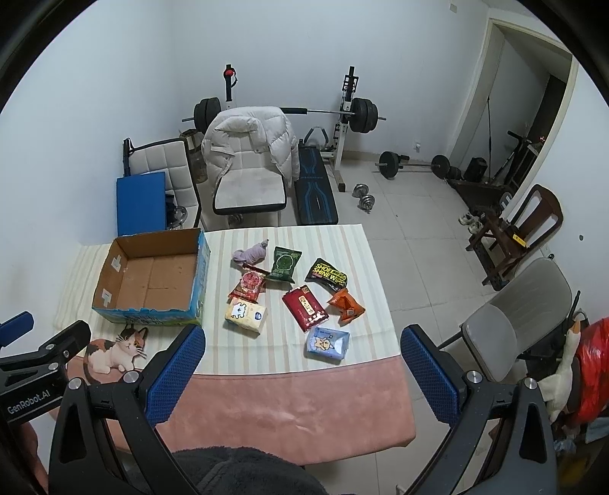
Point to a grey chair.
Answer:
(513,320)

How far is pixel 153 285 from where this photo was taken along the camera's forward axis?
1.934 ft

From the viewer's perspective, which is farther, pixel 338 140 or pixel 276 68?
pixel 338 140

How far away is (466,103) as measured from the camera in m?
1.700

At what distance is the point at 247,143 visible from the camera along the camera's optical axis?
51.70 inches

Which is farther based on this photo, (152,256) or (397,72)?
(397,72)

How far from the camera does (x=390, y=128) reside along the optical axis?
2059 millimetres

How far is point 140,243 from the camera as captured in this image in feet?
1.950

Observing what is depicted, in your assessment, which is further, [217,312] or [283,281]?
[283,281]

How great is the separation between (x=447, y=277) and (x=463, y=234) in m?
0.637

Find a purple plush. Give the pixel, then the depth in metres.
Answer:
[251, 253], 0.651 metres

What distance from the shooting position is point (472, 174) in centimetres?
231.7

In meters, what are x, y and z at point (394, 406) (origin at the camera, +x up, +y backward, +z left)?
(-0.367, -0.451, -0.221)

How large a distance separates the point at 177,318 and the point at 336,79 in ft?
6.965

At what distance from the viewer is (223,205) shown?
4.032 ft

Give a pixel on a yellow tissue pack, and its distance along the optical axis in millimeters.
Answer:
(245, 315), 536 millimeters

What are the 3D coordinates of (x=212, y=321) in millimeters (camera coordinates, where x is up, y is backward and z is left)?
(-169, -560, 236)

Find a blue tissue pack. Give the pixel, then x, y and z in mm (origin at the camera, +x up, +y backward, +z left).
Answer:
[327,342], at (-207, -529, -56)

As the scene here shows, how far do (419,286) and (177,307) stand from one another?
1.458 m

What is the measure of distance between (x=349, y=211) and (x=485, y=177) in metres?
2.474

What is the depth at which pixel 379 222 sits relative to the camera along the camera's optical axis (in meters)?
1.796
